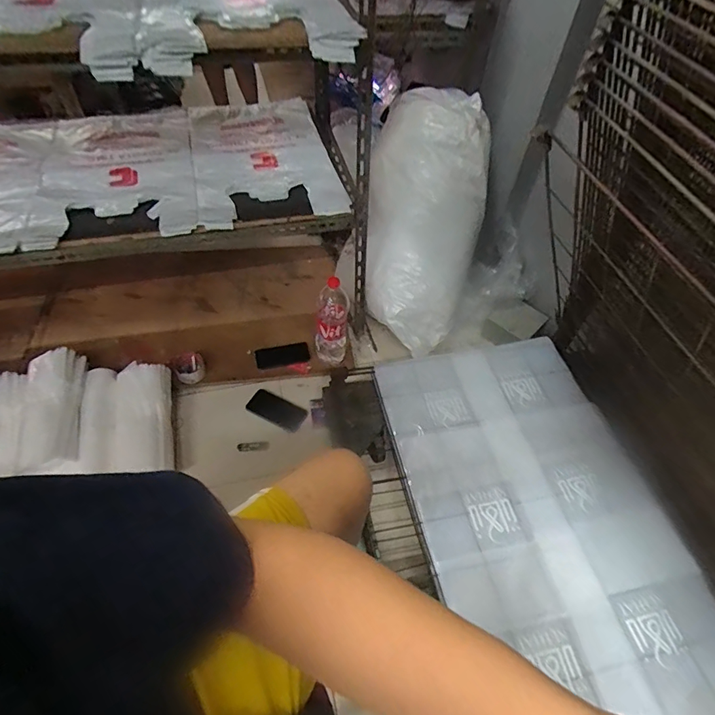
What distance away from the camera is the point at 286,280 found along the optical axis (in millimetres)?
1507

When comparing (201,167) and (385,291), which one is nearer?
(201,167)

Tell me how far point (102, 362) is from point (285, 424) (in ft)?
1.81

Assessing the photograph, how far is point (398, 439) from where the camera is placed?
1.00m

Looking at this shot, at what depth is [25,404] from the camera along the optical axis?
1091mm

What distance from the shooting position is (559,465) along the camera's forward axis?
97.9 cm

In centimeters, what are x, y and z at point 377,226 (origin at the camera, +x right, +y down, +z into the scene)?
(5.8, -38.2, 127.7)

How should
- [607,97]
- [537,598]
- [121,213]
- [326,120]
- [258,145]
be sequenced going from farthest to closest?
[326,120], [258,145], [121,213], [537,598], [607,97]

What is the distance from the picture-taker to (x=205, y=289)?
1394 millimetres

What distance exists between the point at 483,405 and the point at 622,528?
36.8cm

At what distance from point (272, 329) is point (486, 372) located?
651mm

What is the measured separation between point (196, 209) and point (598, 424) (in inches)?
42.73

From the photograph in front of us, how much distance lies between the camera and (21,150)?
109.9 centimetres

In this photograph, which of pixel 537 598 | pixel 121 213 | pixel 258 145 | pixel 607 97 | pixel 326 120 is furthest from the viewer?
pixel 326 120

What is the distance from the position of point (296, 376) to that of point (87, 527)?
1.09 metres

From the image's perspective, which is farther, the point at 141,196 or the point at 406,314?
the point at 406,314

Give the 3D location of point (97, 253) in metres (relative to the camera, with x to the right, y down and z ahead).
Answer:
(-0.592, -0.238, 1.002)

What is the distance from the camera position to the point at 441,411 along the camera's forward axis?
102.9cm

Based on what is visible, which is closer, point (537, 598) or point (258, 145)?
point (537, 598)

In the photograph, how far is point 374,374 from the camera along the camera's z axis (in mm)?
1099

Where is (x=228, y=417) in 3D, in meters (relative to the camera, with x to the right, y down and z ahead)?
(-0.358, 0.166, 1.216)

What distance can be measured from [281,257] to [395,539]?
103.2 cm

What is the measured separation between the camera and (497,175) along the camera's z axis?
1.39 meters
